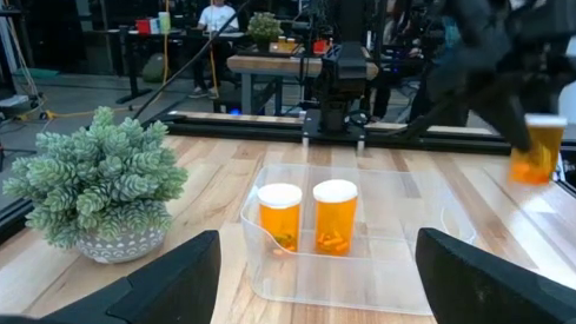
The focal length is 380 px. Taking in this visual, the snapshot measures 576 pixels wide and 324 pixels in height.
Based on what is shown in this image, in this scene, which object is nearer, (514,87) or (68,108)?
(514,87)

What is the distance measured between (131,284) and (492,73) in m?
0.387

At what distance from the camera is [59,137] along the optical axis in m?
0.362

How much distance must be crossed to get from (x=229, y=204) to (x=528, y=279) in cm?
47.3

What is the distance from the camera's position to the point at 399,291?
0.343 metres

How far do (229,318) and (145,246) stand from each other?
123 mm

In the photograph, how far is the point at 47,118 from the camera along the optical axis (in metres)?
3.829

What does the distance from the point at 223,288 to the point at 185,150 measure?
1.378 ft

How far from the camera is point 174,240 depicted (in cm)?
43.9

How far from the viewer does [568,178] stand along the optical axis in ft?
2.357

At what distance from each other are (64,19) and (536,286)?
16.513 feet

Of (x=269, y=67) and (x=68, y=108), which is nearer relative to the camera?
(x=269, y=67)

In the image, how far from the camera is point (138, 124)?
1.255ft

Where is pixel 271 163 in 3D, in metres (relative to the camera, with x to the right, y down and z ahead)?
(-0.030, 0.003, 0.680)

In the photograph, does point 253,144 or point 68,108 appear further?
point 68,108

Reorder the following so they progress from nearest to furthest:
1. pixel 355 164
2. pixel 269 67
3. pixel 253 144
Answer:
1. pixel 355 164
2. pixel 253 144
3. pixel 269 67

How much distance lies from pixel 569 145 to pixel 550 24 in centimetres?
45.9

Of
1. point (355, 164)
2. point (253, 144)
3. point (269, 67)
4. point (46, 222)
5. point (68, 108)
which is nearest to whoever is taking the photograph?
point (46, 222)

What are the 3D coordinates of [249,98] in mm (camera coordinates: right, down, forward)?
(-222, -360, 2198)

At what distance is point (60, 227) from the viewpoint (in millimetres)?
342

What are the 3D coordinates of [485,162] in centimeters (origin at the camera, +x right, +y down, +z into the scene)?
(36.8, 0.0, 70.7)

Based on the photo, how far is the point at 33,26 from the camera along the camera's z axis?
4.150 meters

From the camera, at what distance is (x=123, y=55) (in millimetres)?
4369
